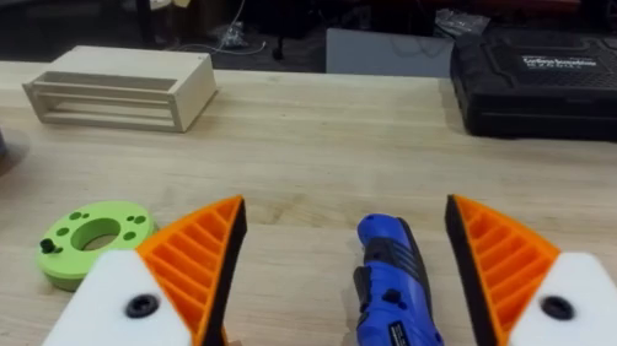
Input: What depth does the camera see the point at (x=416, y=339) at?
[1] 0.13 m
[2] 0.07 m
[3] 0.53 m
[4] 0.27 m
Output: 4
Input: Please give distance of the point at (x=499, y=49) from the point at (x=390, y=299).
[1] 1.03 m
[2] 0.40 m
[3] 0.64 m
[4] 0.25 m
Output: 2
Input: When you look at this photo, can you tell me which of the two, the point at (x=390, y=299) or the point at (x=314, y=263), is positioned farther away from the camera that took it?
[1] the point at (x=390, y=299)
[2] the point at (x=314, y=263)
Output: 2
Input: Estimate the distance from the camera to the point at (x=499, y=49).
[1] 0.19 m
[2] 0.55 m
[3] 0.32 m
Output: 2
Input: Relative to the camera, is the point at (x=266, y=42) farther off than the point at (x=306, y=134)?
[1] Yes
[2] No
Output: 1
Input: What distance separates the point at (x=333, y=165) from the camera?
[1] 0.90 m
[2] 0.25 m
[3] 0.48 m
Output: 3
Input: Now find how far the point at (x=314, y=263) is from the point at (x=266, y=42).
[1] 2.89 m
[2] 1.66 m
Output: 1
